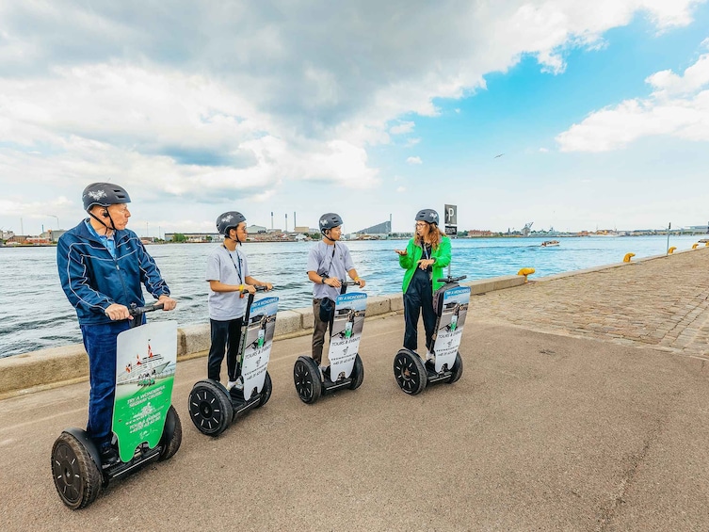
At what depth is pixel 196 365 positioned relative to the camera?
5.18m

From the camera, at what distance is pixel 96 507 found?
94.3 inches

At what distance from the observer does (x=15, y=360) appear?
4290 millimetres

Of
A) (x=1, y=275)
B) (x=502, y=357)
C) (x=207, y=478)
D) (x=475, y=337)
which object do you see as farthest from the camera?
(x=1, y=275)

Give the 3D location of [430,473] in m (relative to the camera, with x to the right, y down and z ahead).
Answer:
(0.57, 1.55, 2.77)

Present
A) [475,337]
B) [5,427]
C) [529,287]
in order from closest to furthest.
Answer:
[5,427]
[475,337]
[529,287]

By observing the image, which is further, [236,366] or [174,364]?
[236,366]

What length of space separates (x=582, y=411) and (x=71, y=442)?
4.41 metres

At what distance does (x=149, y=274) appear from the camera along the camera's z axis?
287 centimetres

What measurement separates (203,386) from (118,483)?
35.7 inches

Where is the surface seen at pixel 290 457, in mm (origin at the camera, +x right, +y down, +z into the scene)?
(-521, 1550, 2970)

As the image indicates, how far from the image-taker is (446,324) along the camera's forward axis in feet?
13.8

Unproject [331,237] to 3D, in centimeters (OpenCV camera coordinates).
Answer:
(-28, -34, 441)

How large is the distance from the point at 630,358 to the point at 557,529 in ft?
13.8

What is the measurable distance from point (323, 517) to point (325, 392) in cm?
179

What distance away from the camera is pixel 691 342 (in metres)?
6.16

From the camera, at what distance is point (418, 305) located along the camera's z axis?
454 centimetres

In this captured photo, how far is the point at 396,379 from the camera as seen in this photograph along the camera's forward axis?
4368 millimetres

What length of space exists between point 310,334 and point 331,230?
303cm

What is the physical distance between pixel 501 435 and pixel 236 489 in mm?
2255

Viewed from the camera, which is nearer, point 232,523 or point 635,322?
point 232,523

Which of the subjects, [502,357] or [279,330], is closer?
[502,357]

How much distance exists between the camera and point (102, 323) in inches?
98.9
